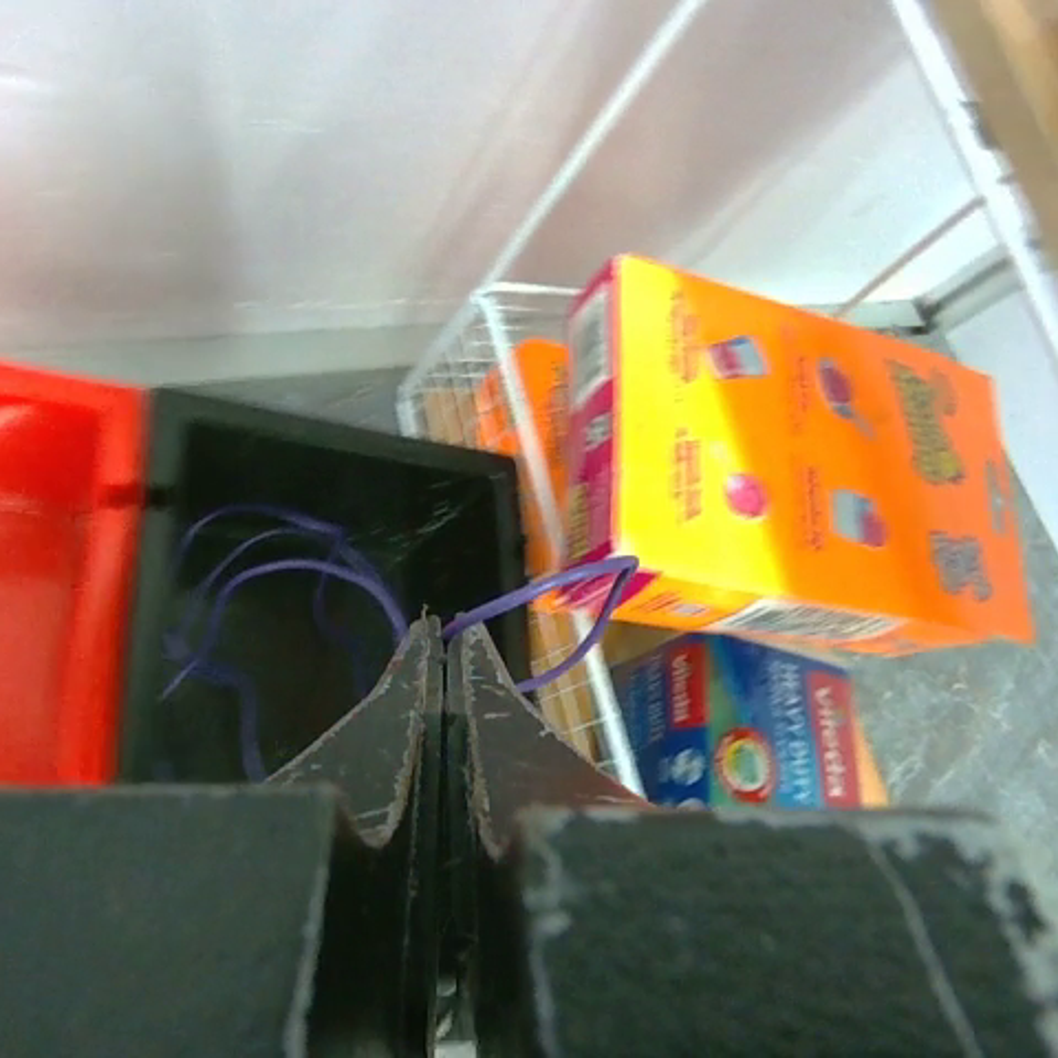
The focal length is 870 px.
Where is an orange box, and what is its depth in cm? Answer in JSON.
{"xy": [794, 468], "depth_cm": 25.7}
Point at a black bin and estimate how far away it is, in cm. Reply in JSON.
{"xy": [428, 508], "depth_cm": 30.5}
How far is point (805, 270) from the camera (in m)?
0.515
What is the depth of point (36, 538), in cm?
28.5
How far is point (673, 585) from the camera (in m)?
0.236
